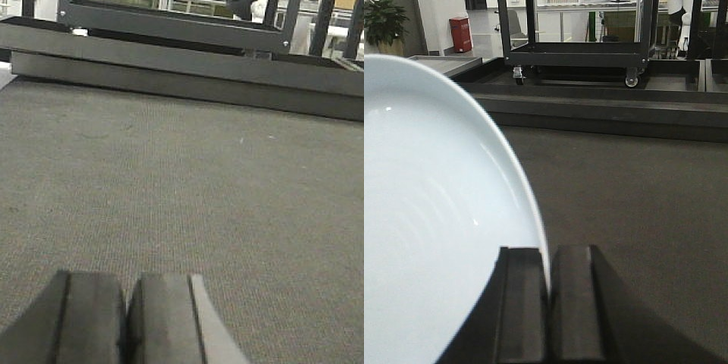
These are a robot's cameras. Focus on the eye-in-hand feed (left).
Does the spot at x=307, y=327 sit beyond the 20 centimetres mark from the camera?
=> yes
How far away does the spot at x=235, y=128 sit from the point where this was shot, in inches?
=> about 33.8 inches
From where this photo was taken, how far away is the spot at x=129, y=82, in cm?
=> about 97.5 centimetres
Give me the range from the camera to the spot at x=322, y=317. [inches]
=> about 16.1 inches
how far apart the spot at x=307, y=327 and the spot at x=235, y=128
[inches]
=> about 19.6 inches
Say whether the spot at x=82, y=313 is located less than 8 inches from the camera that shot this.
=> yes
